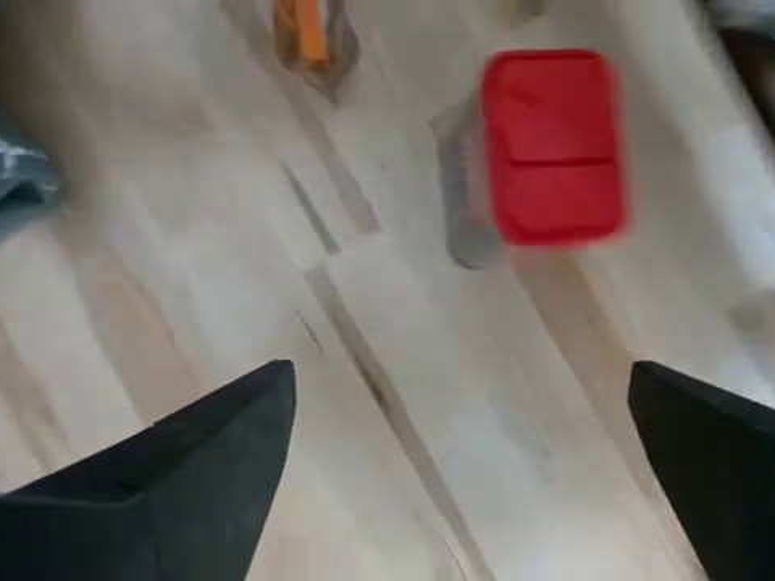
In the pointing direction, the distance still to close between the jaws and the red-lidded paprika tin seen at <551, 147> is 7.9 centimetres.
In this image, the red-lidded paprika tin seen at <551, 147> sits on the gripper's right.
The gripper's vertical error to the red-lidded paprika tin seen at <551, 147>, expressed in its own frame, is 4.0 centimetres up.
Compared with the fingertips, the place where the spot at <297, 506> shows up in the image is lower.
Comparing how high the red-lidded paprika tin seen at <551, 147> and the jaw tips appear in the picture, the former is higher.
